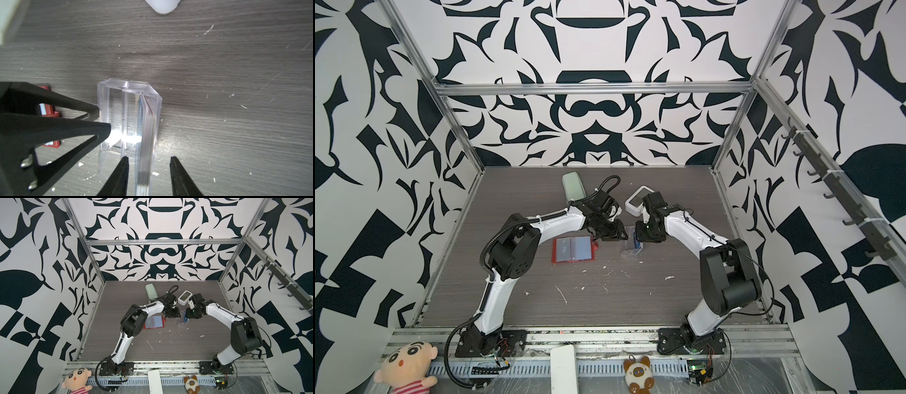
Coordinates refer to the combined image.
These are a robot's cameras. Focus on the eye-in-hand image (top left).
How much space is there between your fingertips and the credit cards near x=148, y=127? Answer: Looks like 0.033 metres.
